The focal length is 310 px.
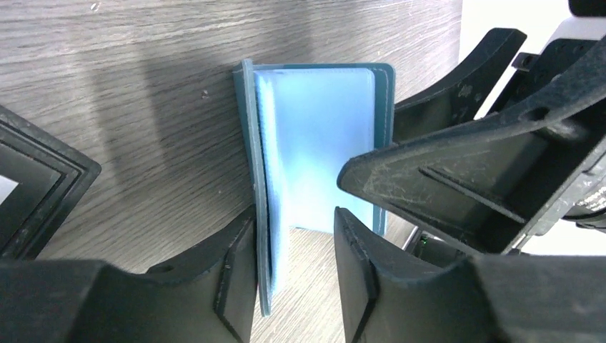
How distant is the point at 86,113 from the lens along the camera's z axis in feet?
0.369

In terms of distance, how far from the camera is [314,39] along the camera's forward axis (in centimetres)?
21.6

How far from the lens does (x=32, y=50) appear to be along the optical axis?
9.8 centimetres

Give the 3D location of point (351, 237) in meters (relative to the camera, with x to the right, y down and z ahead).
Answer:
(0.016, 0.021, 0.100)

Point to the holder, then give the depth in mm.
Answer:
(314, 136), 150 mm

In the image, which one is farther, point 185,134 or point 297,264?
point 297,264

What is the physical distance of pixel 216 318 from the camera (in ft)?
0.226

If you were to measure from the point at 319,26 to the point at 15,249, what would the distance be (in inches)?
8.01

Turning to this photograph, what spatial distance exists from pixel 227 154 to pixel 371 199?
8.1 centimetres

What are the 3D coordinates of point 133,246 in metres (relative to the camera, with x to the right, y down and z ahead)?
(-0.074, 0.032, 0.134)

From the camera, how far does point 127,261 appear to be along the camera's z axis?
133 millimetres

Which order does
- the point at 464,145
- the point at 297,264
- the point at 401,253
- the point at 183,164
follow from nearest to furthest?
1. the point at 401,253
2. the point at 464,145
3. the point at 183,164
4. the point at 297,264

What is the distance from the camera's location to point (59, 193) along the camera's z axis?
92mm

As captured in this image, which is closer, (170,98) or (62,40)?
(62,40)

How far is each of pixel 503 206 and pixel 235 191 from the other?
13.4cm

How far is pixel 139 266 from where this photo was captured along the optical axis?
0.138m

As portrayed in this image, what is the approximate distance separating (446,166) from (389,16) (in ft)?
0.772

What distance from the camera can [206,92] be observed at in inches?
6.00
